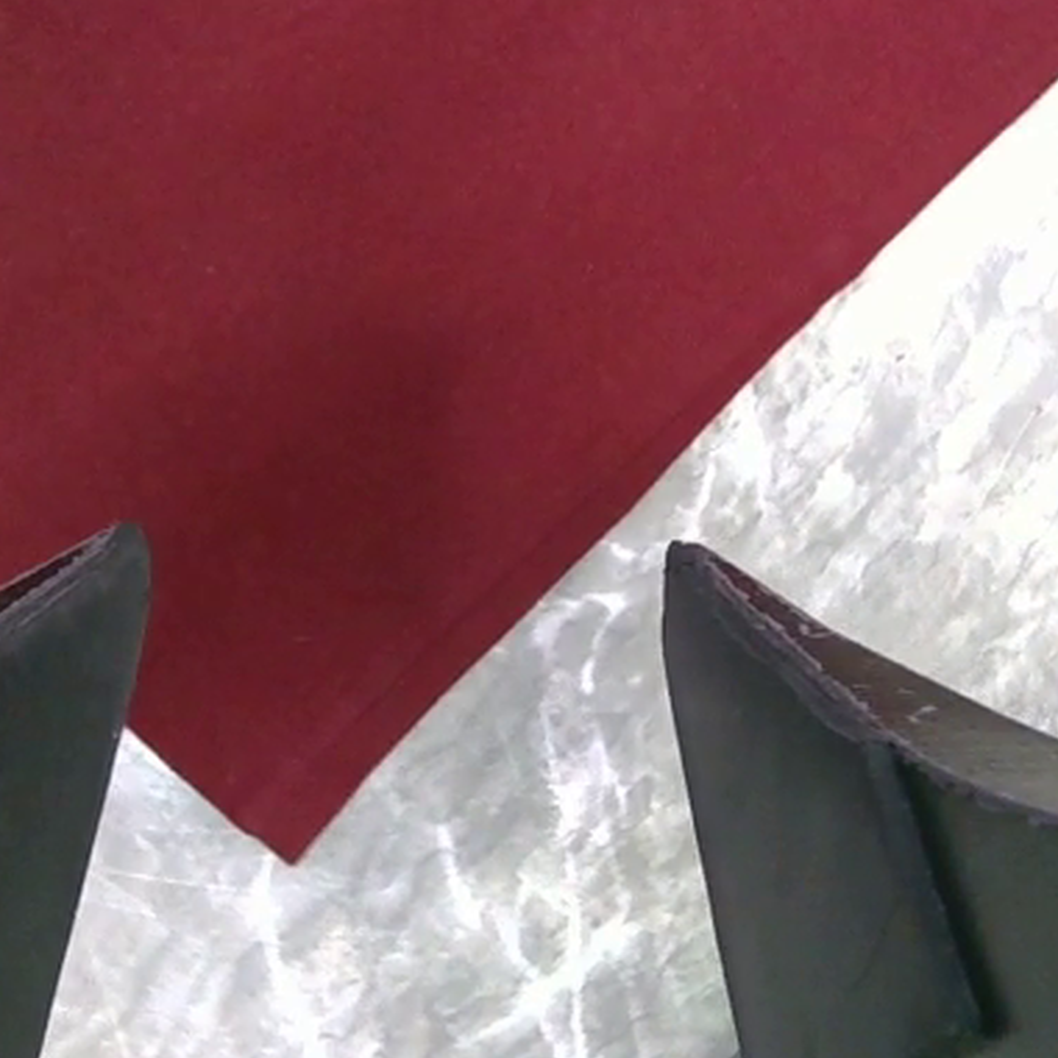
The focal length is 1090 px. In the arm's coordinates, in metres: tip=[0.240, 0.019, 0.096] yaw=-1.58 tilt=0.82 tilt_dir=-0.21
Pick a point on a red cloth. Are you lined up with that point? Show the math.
Red cloth: pixel (296, 165)
Spot straight below the gripper: (333, 484)
Offset right in the image ≈ -0.008 m
Offset up in the image ≈ 0.067 m
Image right, in the arm's axes = (cos(yaw), sin(yaw)) = (cos(-1.58), sin(-1.58)) = (-0.009, -1.000)
Image up, in the arm's axes = (-sin(yaw), cos(yaw)) = (1.000, -0.009)
Move = offset right × image right + offset up × image up = -0.008 × (-0.009, -1.000) + 0.067 × (1.000, -0.009) = (0.067, 0.007) m
New position = tip + move = (0.240, 0.019) + (0.067, 0.007) = (0.307, 0.026) m
Length of the move = √(0.067² + 0.007²) = 0.067 m
Lined up (within 0.02 m)? 0.067 ≥ 0.02, so no
